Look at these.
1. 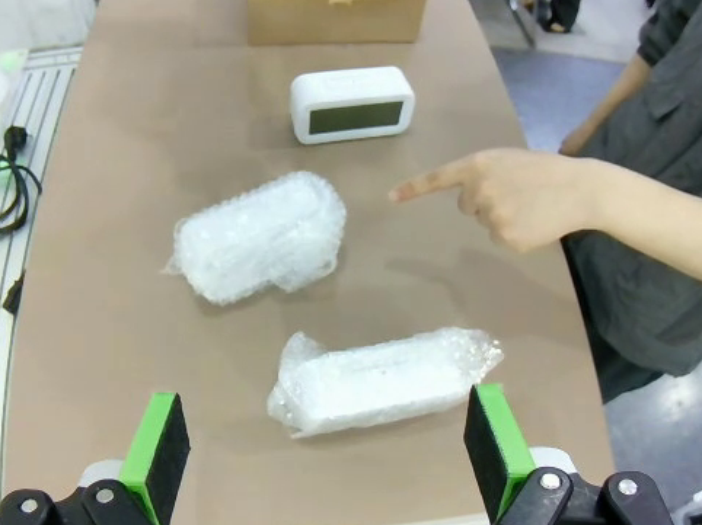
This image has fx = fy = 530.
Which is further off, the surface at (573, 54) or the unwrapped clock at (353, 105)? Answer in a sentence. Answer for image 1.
Between the surface at (573, 54) and the unwrapped clock at (353, 105), the greater distance from the camera belongs to the surface at (573, 54).

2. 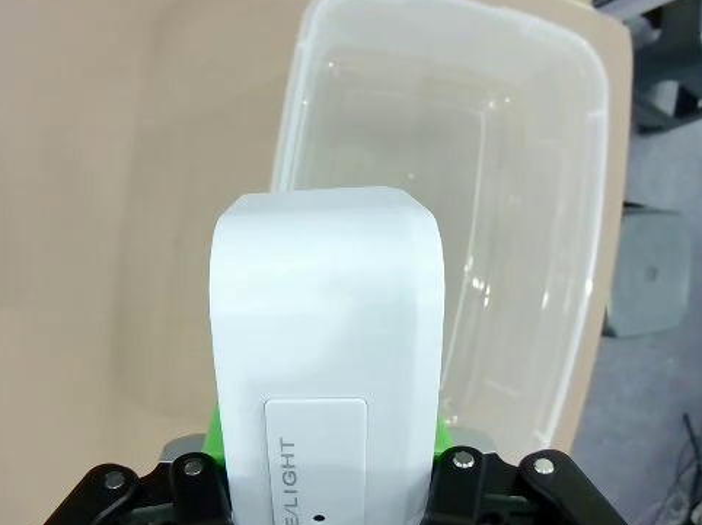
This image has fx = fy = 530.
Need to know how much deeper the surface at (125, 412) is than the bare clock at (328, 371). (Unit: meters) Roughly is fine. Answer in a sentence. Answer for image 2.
The depth gap between the bare clock at (328, 371) and the farther surface at (125, 412) is 0.29m.

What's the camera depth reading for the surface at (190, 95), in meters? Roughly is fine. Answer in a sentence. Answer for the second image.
The camera is separated from the surface at (190, 95) by 0.37m.

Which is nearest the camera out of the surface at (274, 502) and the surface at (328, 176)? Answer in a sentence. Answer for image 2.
Between the surface at (328, 176) and the surface at (274, 502), the nearer to the camera turns out to be the surface at (274, 502).

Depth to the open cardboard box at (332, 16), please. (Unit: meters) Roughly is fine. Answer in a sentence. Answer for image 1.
Seen from the camera, the open cardboard box at (332, 16) lies at a depth of 0.66m.

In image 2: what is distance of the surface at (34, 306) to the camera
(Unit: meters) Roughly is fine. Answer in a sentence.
The scene depth at the surface at (34, 306) is 0.37m.

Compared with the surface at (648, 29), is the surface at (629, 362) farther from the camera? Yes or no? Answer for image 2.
yes

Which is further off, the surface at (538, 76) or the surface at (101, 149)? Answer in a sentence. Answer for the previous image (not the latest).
Comparing the surface at (101, 149) and the surface at (538, 76), the more distant object is the surface at (538, 76).

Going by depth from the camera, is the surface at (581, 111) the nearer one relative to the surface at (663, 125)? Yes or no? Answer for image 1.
no

